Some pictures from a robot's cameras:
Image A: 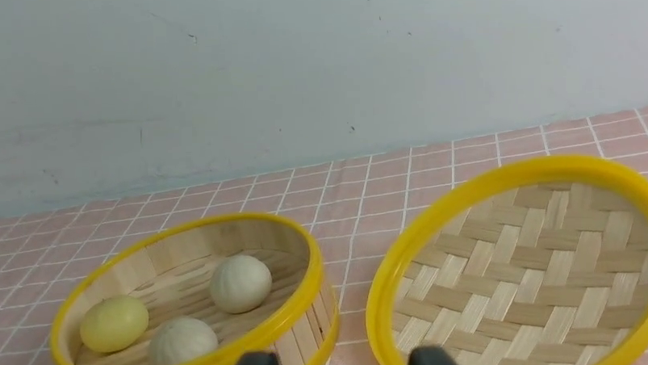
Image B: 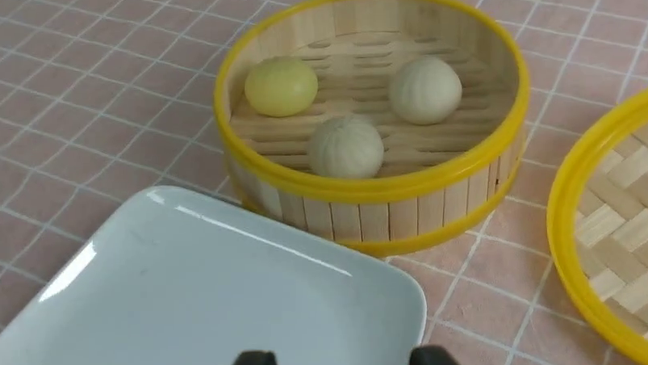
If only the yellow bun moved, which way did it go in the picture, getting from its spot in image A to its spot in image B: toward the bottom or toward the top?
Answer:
Toward the top
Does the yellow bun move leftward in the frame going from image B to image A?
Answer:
Yes
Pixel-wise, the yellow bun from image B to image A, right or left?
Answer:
Left
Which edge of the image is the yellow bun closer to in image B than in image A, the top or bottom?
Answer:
Top
